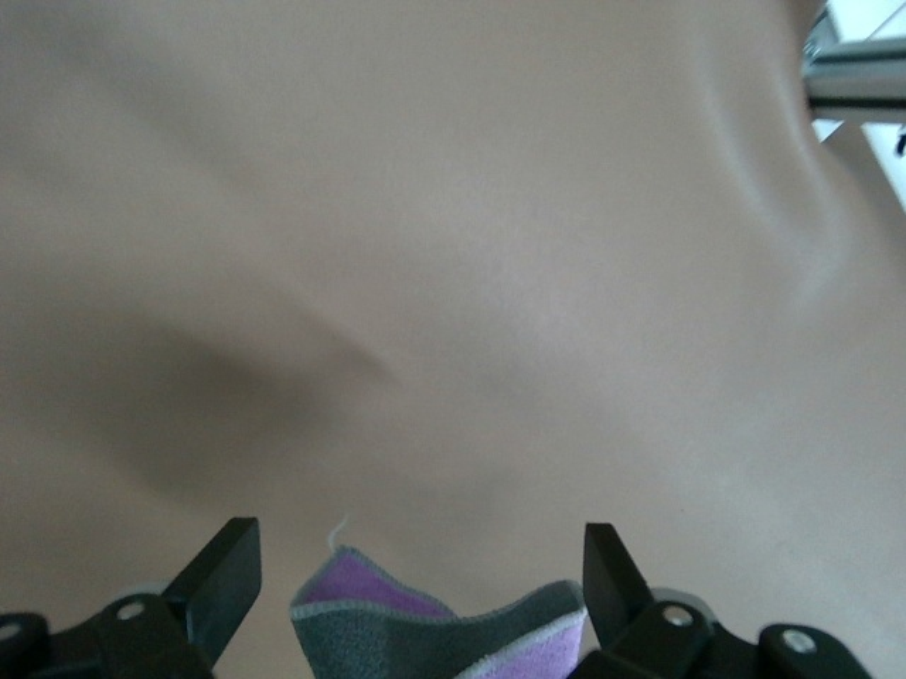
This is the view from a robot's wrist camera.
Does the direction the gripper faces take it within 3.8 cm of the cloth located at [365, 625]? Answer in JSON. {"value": false}
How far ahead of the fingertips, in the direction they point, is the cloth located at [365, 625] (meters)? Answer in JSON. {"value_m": 0.049}
